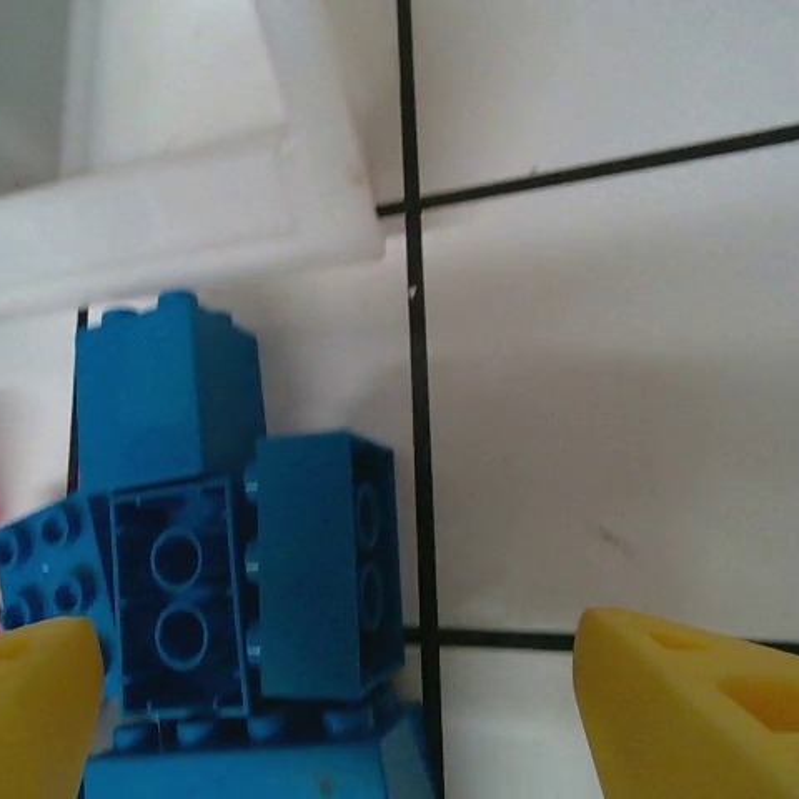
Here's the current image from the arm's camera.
Which side of the image, right or left, is farther from the blue brick at (50, 556)?
=> right
Would choosing the blue lego at (170, 403) be an error if the request was for whichever of the blue lego at (170, 403) and the blue brick at (50, 556) is further left in the image?
=> yes
Suppose someone pokes the blue lego at (170, 403) so it slides left in the picture; does it go away from the centre or toward the centre of the frame?
=> away from the centre
Picture a shutter sliding down over the image from the top. Which gets covered first: the blue lego at (170, 403) or the blue brick at (50, 556)?
=> the blue lego
